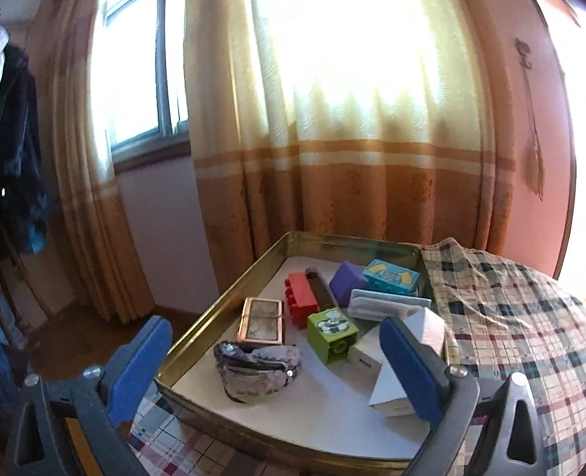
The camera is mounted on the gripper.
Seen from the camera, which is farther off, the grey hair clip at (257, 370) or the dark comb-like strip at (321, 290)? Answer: dark comb-like strip
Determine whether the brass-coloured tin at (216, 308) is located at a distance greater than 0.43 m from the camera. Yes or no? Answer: no
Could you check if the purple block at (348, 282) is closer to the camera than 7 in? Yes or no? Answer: no
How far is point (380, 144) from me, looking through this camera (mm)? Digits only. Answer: 592
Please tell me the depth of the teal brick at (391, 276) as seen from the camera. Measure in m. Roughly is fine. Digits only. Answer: 0.27
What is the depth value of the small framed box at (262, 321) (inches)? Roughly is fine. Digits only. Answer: 9
